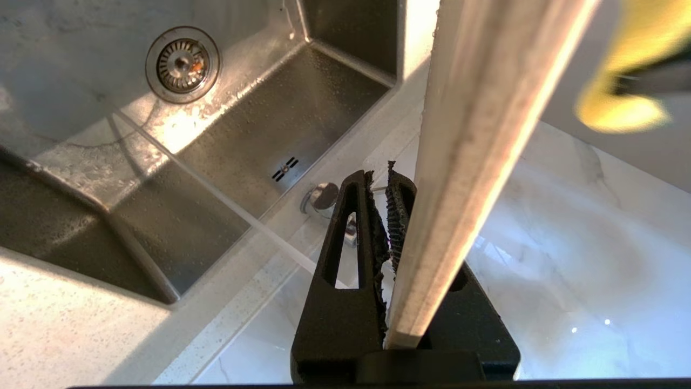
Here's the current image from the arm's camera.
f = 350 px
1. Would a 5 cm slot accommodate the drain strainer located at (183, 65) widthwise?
no
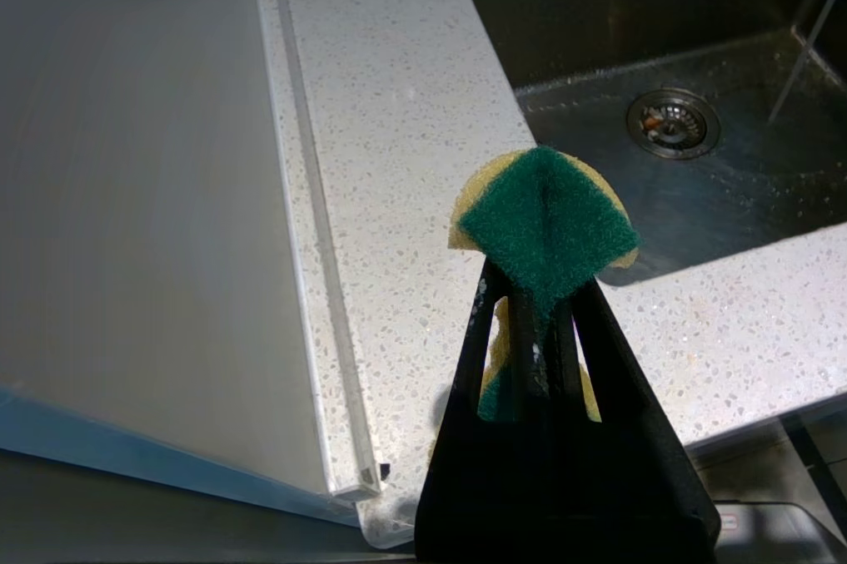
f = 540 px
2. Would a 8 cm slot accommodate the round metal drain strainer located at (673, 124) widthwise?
no
